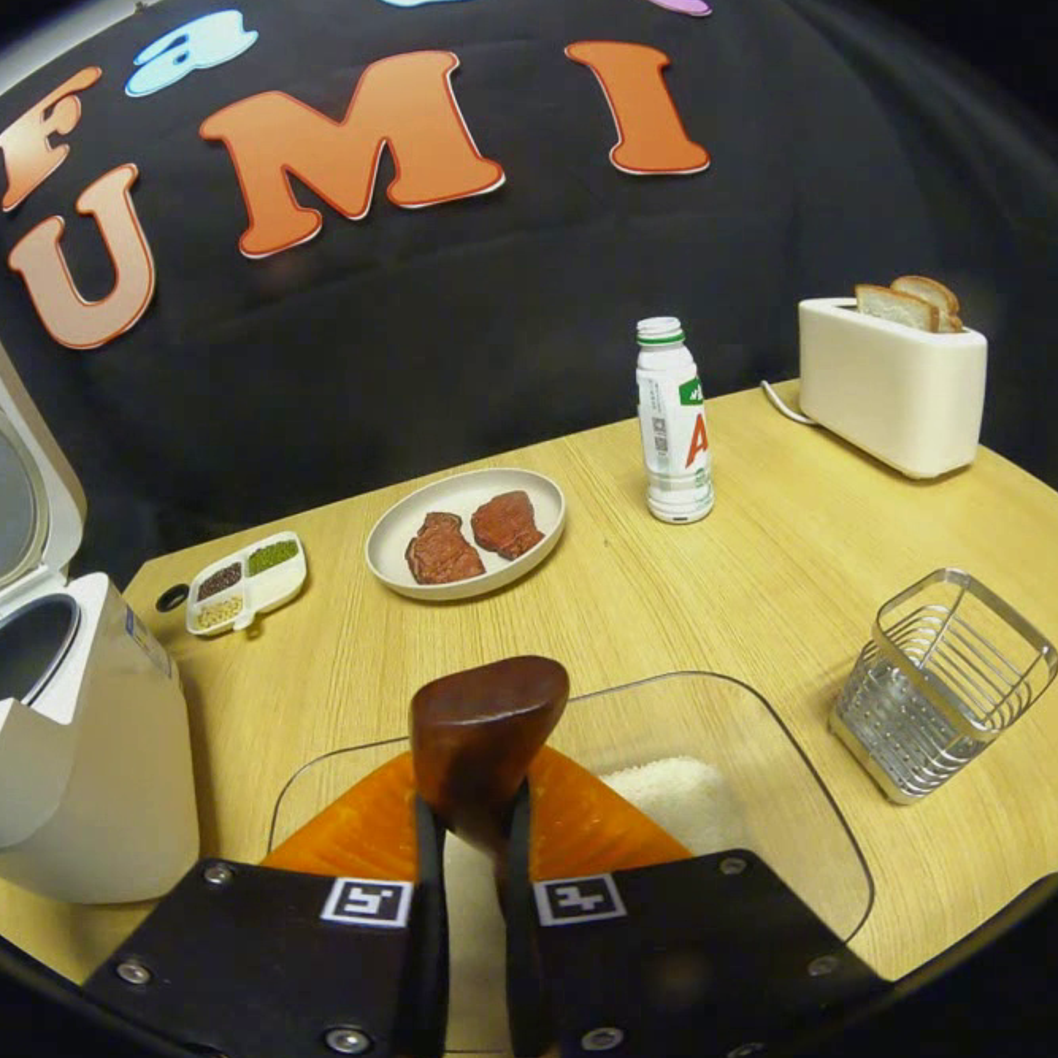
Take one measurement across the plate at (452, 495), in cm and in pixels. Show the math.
Actual size ≈ 20.0 cm
Opposite edges: (368, 567), (565, 502)
Size in the image = √((565 − 368)² + (567 − 502)²) = 207 px
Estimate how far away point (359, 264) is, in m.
0.56
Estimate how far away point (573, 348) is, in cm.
64.1
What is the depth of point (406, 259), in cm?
55.7
